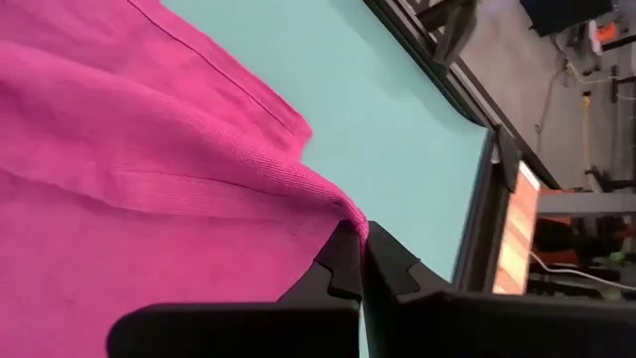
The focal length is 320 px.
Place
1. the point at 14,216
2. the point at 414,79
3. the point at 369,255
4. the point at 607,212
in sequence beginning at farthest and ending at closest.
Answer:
1. the point at 607,212
2. the point at 414,79
3. the point at 14,216
4. the point at 369,255

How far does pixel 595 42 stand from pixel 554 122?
1279 millimetres

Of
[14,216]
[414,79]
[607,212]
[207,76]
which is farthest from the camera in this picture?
[607,212]

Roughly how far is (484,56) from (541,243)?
1.294 m

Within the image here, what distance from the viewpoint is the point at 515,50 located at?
8.401ft

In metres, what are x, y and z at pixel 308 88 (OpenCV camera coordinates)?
(-0.009, -0.066, 0.232)

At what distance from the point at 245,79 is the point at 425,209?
0.198 meters

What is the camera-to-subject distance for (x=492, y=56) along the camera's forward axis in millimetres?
2311

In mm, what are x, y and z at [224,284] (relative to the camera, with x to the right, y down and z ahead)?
(-54, 58, 178)

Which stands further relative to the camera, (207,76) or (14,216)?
(207,76)

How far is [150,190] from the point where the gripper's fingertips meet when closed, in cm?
10.9

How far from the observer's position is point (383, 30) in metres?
0.289

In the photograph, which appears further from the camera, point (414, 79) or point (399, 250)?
point (414, 79)

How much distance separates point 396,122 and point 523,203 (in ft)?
0.928

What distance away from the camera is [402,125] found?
293mm

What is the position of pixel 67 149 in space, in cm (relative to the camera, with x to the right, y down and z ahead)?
(-11.6, -1.4, 14.6)

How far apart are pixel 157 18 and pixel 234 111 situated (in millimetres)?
63

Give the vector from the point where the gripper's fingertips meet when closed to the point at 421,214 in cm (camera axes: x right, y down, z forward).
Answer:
(8.2, 1.3, 18.9)

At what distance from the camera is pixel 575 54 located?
11.368 feet

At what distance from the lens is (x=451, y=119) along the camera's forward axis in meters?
0.344

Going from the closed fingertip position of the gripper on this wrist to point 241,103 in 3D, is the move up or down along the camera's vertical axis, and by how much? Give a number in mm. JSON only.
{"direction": "up", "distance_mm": 66}

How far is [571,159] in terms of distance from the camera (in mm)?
3112

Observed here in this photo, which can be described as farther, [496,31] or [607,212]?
[496,31]

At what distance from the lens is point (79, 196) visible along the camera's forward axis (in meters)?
0.148

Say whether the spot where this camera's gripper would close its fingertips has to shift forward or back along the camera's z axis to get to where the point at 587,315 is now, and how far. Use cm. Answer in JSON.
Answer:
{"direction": "back", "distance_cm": 7.5}

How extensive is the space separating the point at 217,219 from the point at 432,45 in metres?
0.264

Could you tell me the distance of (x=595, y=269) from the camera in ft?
5.644
